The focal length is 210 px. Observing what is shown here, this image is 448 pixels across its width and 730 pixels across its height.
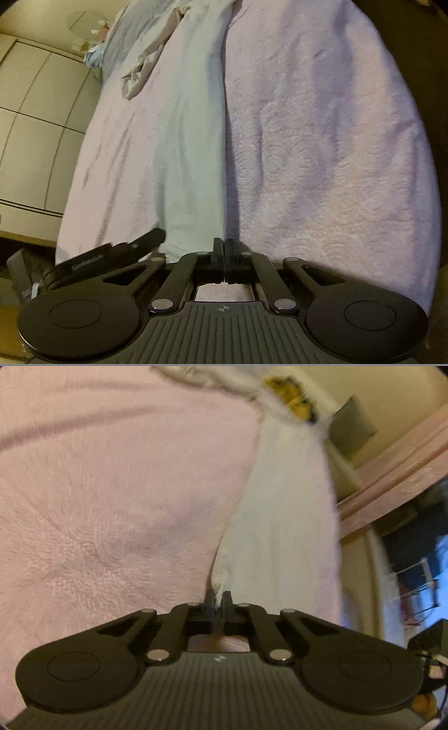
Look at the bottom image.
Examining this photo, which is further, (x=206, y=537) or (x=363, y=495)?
(x=363, y=495)

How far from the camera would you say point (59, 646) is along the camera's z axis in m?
0.05

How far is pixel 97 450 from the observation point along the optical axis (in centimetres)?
16.5

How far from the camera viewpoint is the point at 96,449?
0.539ft

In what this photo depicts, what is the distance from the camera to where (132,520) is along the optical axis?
6.41 inches

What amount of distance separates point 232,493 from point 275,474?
131 millimetres

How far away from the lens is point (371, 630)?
0.75 metres

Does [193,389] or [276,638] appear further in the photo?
[193,389]

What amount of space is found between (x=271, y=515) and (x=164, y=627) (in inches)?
9.37

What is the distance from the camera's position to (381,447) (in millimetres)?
1198

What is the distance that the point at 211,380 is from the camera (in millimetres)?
373

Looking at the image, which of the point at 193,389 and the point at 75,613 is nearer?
the point at 75,613

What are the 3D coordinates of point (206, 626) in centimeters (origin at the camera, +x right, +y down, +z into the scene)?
(-0.9, 3.6, 9.8)

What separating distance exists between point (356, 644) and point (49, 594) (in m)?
0.17

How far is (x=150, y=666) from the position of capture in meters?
0.06

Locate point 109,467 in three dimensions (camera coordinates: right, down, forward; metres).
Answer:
(-0.111, -0.083, 0.167)

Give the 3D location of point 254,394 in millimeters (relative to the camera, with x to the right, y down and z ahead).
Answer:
(92, -481, 490)

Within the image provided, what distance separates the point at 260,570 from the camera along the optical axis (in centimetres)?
23.1

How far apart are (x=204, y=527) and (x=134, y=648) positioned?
0.508 ft

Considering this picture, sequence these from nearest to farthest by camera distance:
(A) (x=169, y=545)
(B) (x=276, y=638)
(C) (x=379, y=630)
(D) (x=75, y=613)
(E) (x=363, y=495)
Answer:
(B) (x=276, y=638)
(D) (x=75, y=613)
(A) (x=169, y=545)
(C) (x=379, y=630)
(E) (x=363, y=495)

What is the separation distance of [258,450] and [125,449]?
0.24 m

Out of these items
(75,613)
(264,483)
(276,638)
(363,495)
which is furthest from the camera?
(363,495)

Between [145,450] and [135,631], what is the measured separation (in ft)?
0.66
